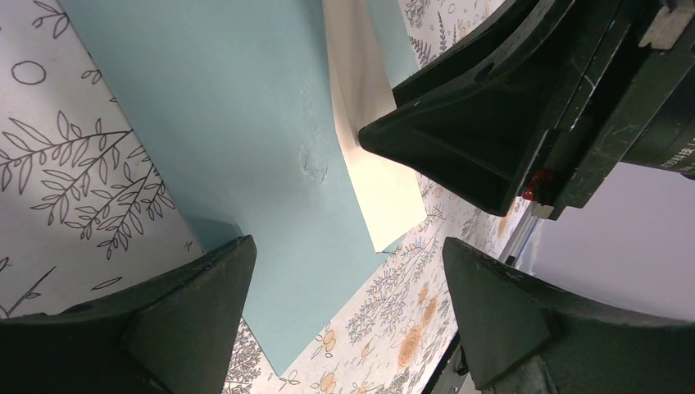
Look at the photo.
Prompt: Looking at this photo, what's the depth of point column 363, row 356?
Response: 26.8 cm.

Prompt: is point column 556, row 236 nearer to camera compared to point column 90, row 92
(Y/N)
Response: N.

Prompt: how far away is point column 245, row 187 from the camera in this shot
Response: 14.6 cm.

